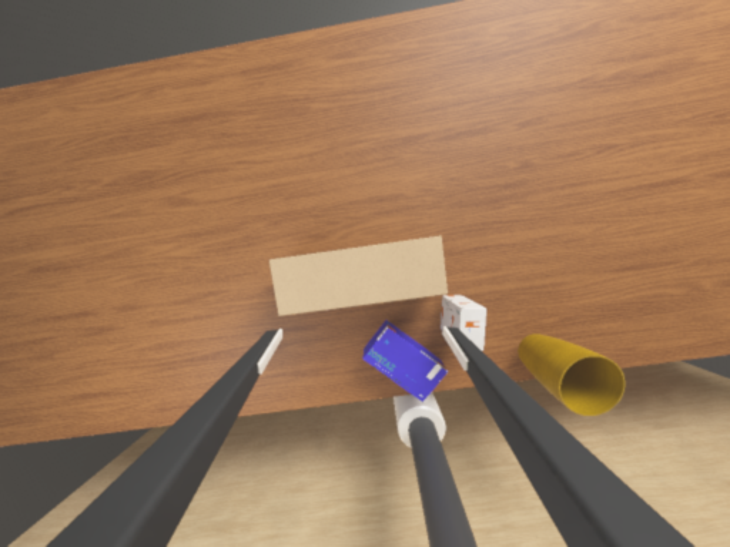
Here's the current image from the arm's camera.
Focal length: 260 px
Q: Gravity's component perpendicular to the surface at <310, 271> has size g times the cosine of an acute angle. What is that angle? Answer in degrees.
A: about 0°
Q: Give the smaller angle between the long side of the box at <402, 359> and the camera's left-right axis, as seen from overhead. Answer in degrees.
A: about 37°
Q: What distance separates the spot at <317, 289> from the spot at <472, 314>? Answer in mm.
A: about 234 millimetres
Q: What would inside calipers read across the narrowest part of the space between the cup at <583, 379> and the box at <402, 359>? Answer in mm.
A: about 137 millimetres
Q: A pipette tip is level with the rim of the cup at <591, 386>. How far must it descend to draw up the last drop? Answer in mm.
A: about 124 millimetres
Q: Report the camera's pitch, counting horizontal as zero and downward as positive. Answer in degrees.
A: about 84°
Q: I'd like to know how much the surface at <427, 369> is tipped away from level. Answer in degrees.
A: about 1°
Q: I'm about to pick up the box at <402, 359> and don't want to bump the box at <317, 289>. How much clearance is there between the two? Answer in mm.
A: about 54 millimetres
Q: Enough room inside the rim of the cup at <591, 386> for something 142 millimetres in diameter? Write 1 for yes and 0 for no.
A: 0
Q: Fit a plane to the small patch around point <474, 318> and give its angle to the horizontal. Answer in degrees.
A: about 0°
